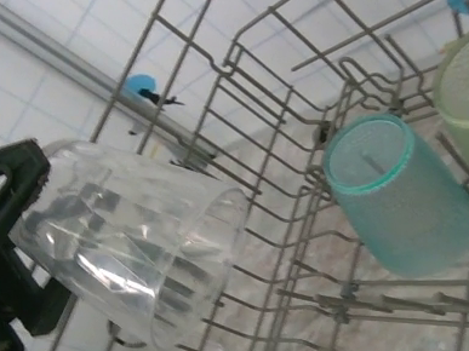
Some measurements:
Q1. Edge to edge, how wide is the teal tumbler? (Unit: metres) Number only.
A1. 0.063

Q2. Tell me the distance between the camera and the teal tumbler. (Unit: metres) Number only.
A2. 0.269

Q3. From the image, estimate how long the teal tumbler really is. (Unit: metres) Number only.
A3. 0.114

